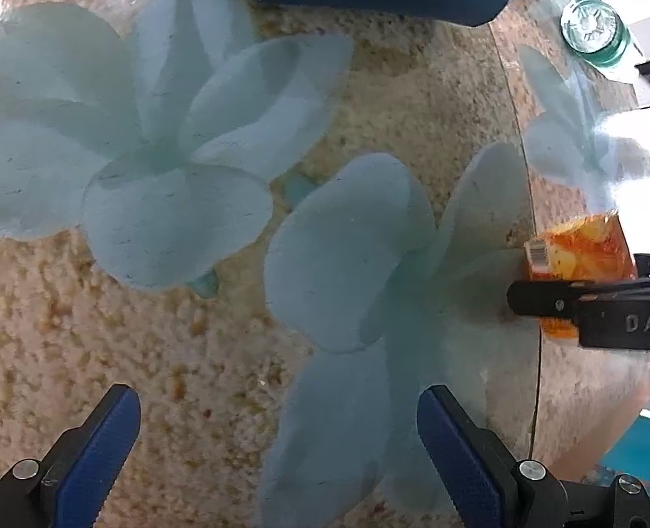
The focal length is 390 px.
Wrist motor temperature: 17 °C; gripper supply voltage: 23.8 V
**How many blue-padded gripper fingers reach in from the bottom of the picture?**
There are two blue-padded fingers.

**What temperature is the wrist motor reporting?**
17 °C

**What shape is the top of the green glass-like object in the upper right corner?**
Round

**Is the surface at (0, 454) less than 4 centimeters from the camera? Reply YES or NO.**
NO.

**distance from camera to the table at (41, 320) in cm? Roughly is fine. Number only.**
11

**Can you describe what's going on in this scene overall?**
A camera looks down on a speckled brown surface decorated with large, pale flower patterns. Two dark gripper fingers with blue pads reach in from the bottom, while another black device is next to a shiny orange package on the right. A round greenish item sits in the top right corner.

